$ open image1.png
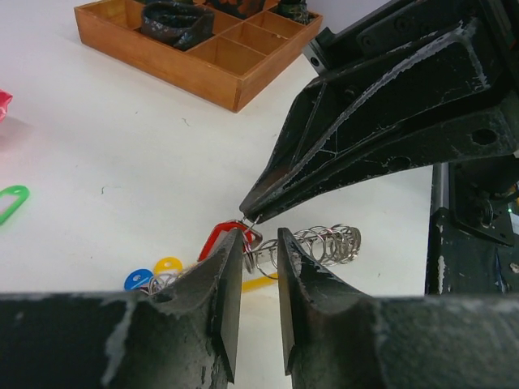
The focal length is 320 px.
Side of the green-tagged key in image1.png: left.
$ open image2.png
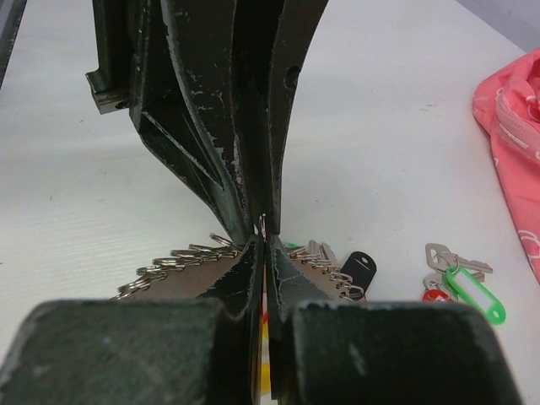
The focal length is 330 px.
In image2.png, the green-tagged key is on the right.
